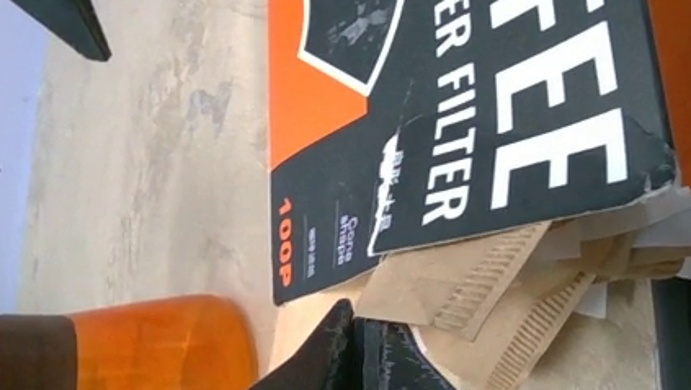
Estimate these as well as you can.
**Question:** Determine whether the surface at (595, 291) or the surface at (557, 105) is closer to the camera.
**Answer:** Of the surface at (595, 291) and the surface at (557, 105), the camera is closer to the surface at (557, 105).

**Question:** State how much farther from the camera the surface at (432, 39) is than the surface at (665, 30). Give it in cm.
**Answer:** The distance from the camera to the surface at (432, 39) exceeds that to the surface at (665, 30) by 4.6cm.

**Question:** The surface at (582, 57) and the surface at (240, 15): which of them is farther from the lens?
**Answer:** Between the surface at (582, 57) and the surface at (240, 15), the object deeper in the scene is the surface at (240, 15).

